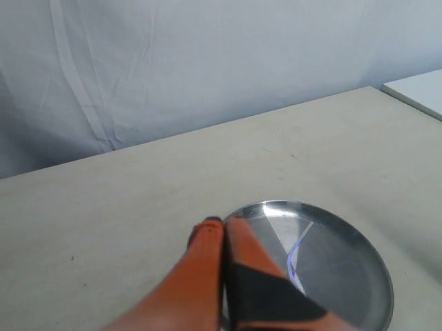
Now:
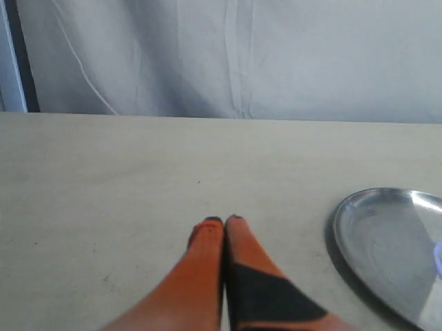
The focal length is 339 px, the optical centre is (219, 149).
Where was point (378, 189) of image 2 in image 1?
[239, 211]
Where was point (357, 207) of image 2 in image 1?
hidden
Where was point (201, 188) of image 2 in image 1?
[75, 267]
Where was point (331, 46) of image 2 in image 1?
[178, 61]
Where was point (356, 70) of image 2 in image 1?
[207, 77]
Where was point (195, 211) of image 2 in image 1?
[72, 300]
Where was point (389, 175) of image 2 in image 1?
[250, 184]
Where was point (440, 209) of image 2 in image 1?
[291, 213]
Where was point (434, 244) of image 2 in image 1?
[287, 254]
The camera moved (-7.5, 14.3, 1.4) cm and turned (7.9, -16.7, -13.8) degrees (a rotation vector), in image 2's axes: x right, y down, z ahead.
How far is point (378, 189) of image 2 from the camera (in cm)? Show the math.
In image 1: (239, 211)
Lens distortion: small
Corrected for the turn = (239, 211) rotated by (-7.9, 16.7, 13.8) degrees = (321, 282)
Disparity in y = 282 - 189 = 93 px
Pixels from centre = 282 - 149 = 133 px
Depth = (focal length * move down - pixels from centre * move ahead) / disparity = (339 * 14.3 - 133 * 1.4) / 93 = (4847.7 - 186.2) / 93 = 4661.5 / 93 = 50.1 cm
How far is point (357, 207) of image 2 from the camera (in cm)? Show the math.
In image 1: hidden, so can't triangulate
Depth by eye ~ 47.0 cm
